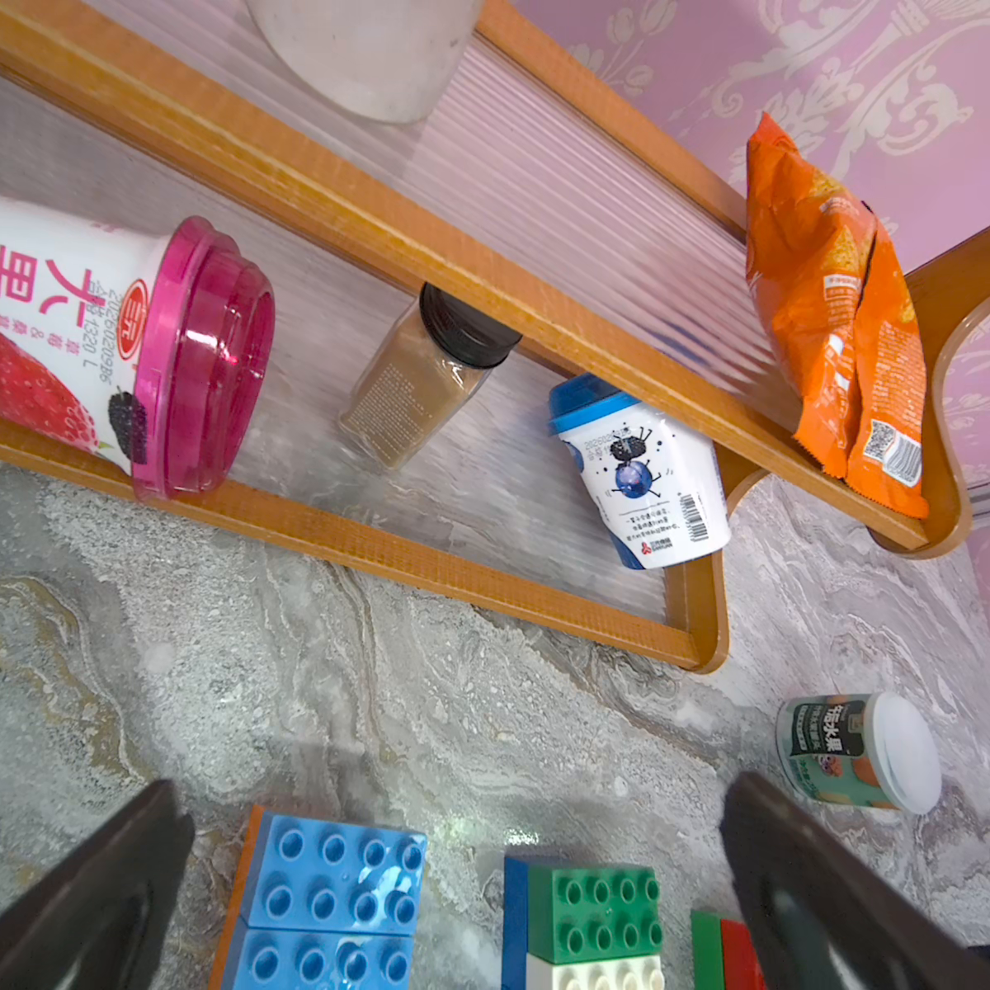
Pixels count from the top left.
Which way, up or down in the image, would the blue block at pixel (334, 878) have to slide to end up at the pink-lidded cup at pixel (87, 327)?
up
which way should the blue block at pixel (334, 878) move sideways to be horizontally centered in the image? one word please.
right
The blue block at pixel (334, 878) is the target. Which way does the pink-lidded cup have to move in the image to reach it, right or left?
right
